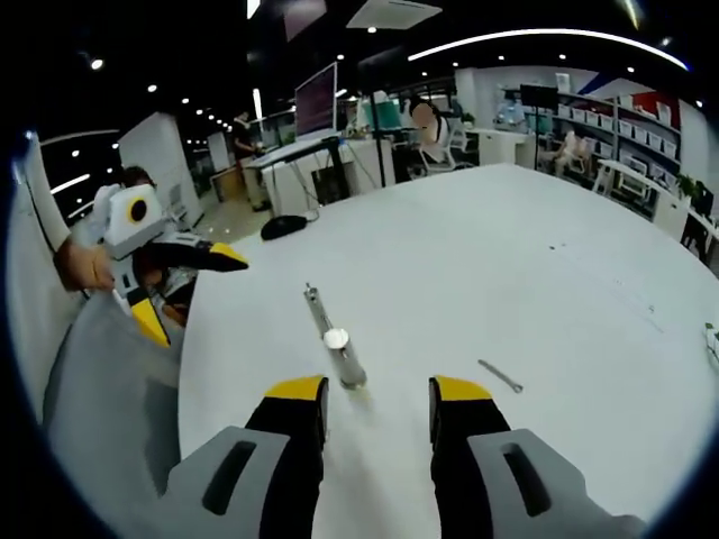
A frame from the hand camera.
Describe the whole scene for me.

A gripper with yellow-tipped black fingers is held over a large white table with a few small metal items on it. Another gripper with yellow tips is held by a person on the left. Behind the table is a busy open office with a dark ceiling, desks, shelves and people.

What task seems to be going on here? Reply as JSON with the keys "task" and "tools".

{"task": "handling small metal parts on a table", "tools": "two grippers with yellow-tipped fingers"}

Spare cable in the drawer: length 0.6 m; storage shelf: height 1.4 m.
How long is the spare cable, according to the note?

0.6 m

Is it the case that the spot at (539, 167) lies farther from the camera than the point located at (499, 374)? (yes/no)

Yes

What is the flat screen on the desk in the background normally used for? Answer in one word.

Display

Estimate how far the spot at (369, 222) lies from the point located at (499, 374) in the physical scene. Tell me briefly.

Roughly 14.9 inches.

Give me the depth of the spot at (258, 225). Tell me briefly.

It's roughly 111.0 inches from the lens.

